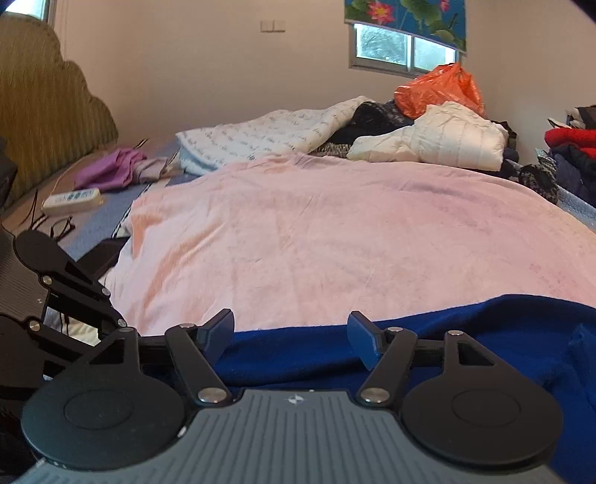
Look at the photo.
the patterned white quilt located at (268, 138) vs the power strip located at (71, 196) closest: The power strip.
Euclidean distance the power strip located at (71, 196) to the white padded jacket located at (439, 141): 102.8 cm.
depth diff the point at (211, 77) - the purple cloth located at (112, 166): 106.2 cm.
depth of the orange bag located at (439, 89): 84.7 cm.
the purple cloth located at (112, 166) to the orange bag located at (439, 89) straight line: 118.8 cm.
